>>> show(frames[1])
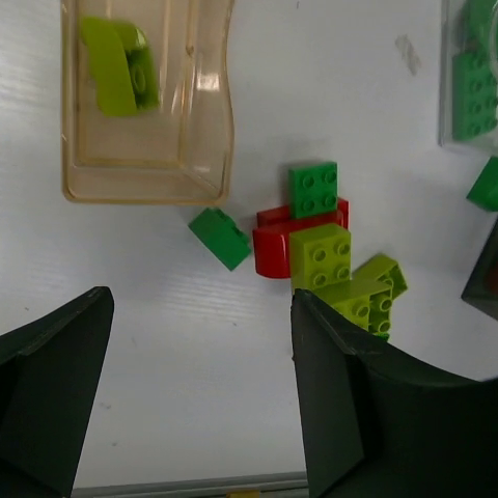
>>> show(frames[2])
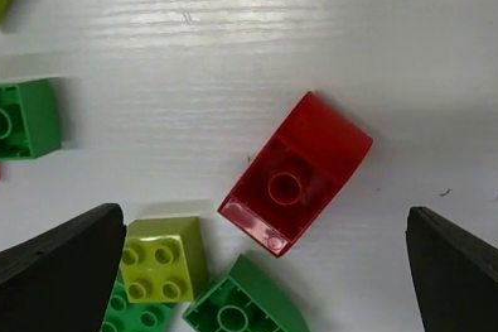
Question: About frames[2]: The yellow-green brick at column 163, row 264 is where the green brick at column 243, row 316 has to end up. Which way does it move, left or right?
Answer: left

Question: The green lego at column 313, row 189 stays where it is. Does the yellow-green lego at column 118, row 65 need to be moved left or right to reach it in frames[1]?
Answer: right

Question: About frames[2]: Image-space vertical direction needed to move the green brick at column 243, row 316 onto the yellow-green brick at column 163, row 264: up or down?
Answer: up

